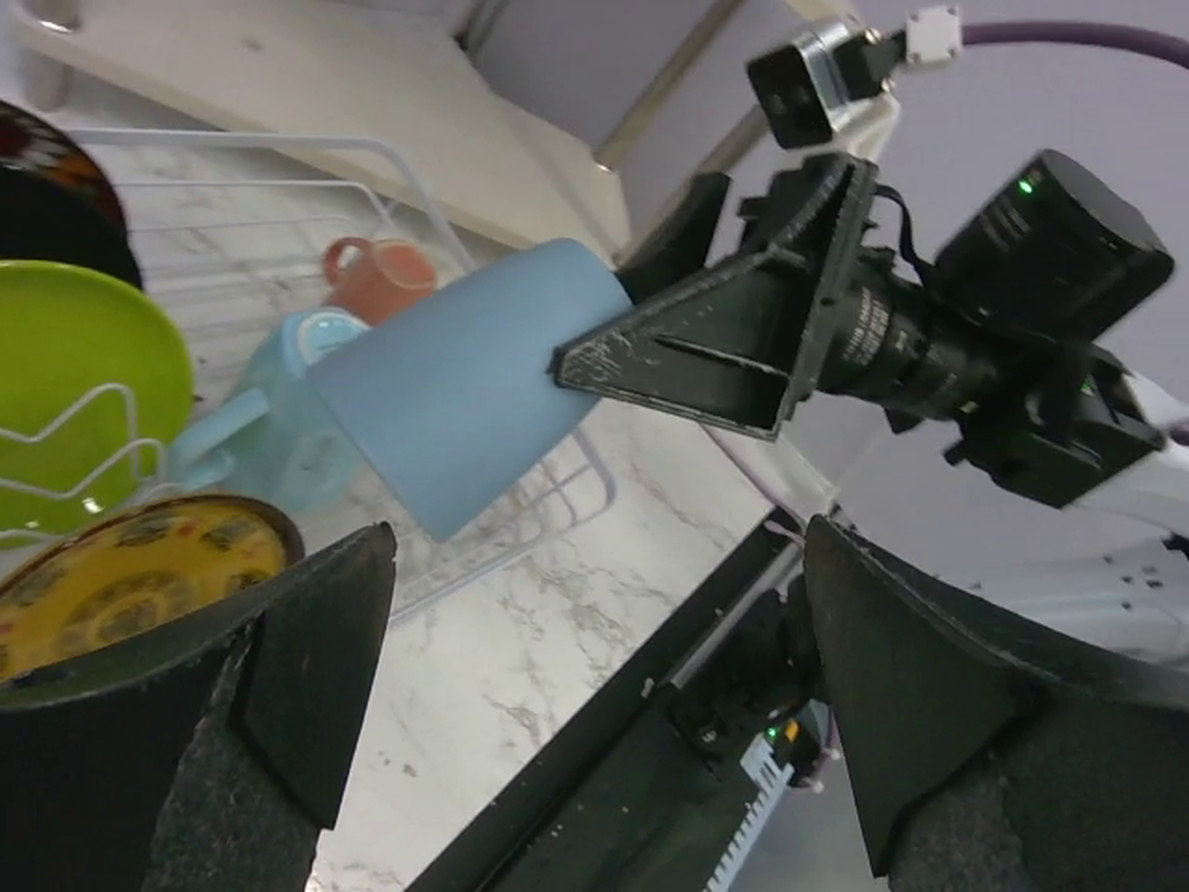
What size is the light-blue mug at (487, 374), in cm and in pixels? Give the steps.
Actual size ≈ 10.3 cm
Edge pixels: (367, 462), (615, 281)
Size in pixels = √((615 - 367)² + (462 - 281)²) = 307 px
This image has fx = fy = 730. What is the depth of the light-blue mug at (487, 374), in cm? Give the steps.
Depth = focal length × actual size / size in pixels = 730 × 10.3 / 307 = 24.5 cm
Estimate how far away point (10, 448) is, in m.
0.325
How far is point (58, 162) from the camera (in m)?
0.348
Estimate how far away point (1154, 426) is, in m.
0.335
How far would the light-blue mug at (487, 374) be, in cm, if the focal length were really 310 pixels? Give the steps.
Depth = focal length × actual size / size in pixels = 310 × 10.3 / 307 = 10.4 cm
